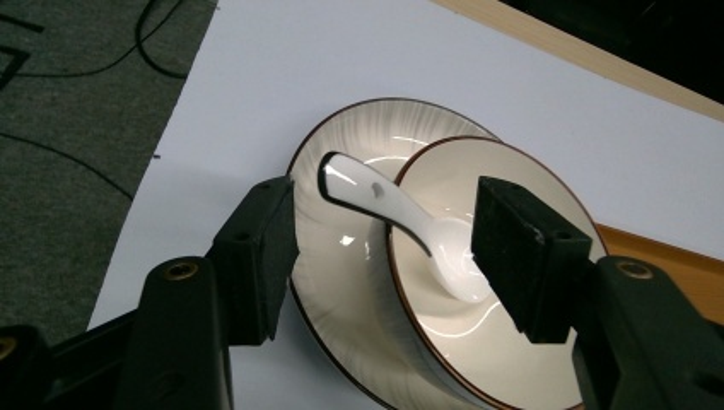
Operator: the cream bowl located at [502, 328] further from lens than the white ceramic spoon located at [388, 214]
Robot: yes
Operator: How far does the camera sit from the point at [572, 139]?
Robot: Close to 12.6 in.
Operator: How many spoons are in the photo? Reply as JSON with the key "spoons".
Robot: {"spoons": 1}
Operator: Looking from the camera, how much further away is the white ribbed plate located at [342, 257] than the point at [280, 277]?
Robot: Looks like 3.9 in.
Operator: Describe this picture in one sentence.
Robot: A black two-fingered gripper reaches over a white spoon resting in a cream bowl with a dark rim, which sits on top of a larger pale dish.
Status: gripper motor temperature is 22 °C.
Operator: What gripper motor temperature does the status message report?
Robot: 22 °C
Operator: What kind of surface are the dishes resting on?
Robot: They are on a flat surface with a white covering and wood showing at the edge.
